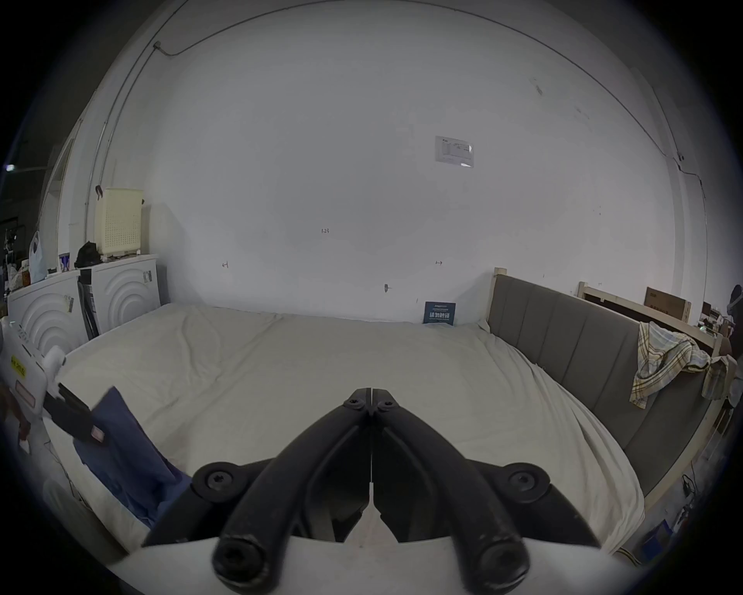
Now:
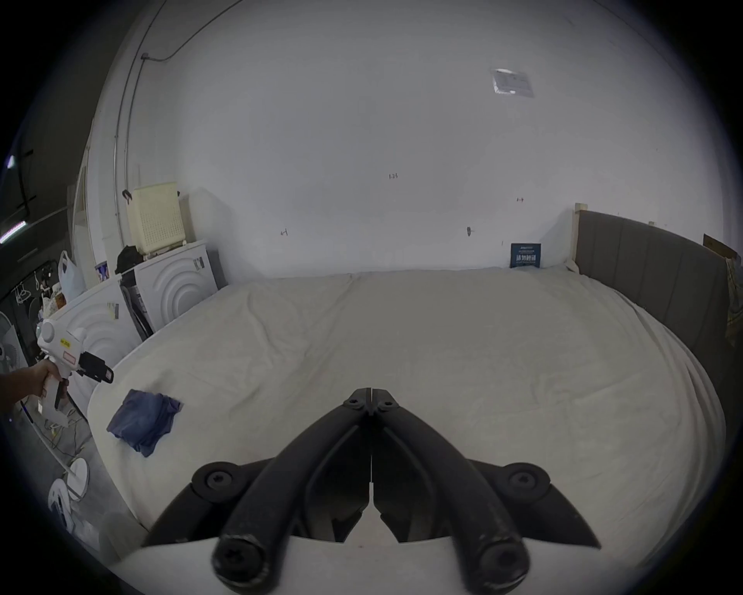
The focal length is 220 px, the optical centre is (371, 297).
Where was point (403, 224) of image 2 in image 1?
[328, 275]
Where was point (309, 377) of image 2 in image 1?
[214, 397]
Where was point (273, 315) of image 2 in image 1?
[200, 341]
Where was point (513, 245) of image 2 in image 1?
[428, 303]
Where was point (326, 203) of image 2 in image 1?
[264, 245]
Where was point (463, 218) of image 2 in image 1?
[382, 275]
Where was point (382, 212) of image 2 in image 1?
[310, 261]
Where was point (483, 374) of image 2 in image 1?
hidden
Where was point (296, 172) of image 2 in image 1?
[245, 211]
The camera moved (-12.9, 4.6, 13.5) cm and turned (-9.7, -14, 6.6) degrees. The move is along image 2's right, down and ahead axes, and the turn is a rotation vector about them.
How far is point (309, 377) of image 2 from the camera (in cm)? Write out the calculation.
Match in image 1: (214, 397)
Lens distortion: too large to triangulate
Depth by eye ≈ 43.8 cm
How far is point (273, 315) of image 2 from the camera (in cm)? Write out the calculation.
Match in image 1: (200, 341)
Lens distortion: too large to triangulate
Depth by eye ≈ 73.0 cm
